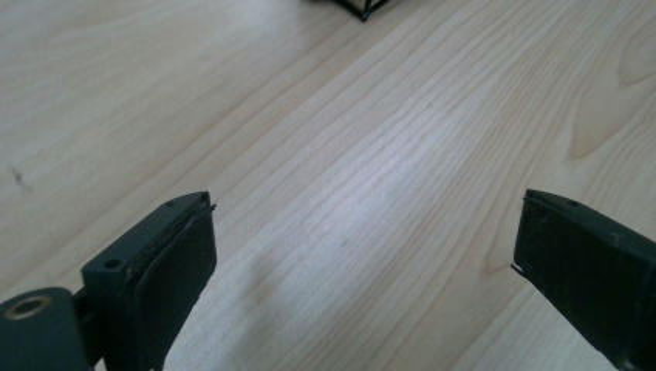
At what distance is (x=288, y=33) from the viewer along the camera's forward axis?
0.581 feet

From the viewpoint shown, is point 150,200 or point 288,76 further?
point 288,76

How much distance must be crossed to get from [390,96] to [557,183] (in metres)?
0.084

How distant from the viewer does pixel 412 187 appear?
0.476 ft

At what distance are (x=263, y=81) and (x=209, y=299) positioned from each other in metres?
0.103

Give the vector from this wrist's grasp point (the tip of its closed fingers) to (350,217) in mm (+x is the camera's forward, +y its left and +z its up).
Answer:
(28, 1, -7)

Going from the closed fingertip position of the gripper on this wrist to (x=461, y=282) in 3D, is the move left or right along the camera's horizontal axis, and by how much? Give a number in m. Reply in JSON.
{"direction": "right", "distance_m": 0.042}

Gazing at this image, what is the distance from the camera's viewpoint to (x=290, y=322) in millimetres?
125

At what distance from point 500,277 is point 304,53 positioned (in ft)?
0.453

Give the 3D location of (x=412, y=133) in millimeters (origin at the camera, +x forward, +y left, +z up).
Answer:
(155, -40, 24)

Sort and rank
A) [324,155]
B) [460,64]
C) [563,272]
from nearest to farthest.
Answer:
[563,272]
[324,155]
[460,64]

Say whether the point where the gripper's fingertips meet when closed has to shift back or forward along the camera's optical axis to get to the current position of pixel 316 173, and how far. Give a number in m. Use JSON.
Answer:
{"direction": "forward", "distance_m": 0.035}

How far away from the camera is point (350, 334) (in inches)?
4.85

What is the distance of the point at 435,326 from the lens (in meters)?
0.125

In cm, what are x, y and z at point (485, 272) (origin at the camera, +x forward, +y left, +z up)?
(13.2, -6.3, -3.5)

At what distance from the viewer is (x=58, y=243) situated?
0.444 ft

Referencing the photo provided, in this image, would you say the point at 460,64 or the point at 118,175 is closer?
the point at 118,175

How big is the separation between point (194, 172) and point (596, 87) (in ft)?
0.654

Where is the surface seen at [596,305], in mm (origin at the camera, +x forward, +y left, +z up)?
(71, -58, -26)

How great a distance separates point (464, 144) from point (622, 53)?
0.107 metres

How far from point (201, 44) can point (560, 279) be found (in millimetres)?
181

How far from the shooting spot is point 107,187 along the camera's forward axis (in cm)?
14.4

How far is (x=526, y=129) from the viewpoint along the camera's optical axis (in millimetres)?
157

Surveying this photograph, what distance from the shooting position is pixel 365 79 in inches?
6.56

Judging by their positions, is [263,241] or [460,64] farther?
[460,64]

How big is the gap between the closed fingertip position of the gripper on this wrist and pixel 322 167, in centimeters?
4.1

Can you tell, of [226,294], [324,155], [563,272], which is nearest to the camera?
[563,272]
